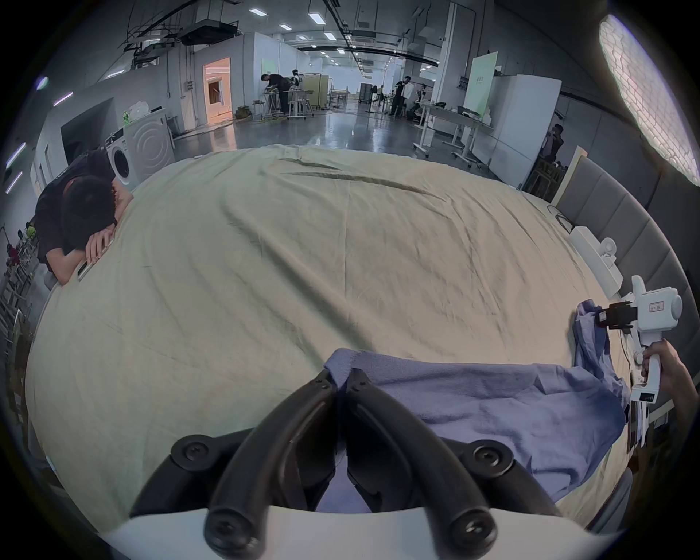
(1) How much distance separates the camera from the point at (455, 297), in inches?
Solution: 10.0
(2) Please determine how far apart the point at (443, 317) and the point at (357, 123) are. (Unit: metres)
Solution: 4.906
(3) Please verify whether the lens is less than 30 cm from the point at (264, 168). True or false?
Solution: False.
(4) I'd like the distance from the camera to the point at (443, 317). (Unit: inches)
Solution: 9.2
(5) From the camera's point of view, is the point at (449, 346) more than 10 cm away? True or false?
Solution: True.
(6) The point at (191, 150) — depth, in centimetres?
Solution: 262.1
